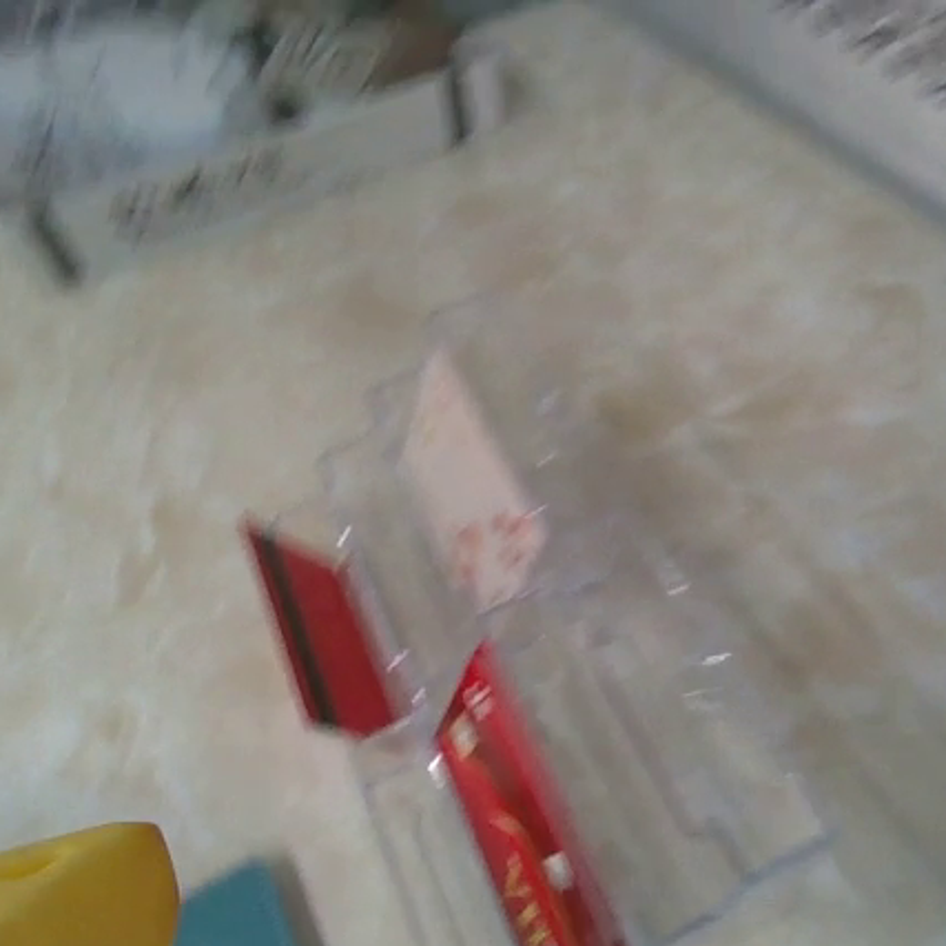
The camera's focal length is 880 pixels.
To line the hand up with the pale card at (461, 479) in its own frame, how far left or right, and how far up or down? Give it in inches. 1.7 in to the left / 1.1 in down
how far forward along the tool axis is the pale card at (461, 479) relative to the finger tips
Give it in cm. 18.5 cm
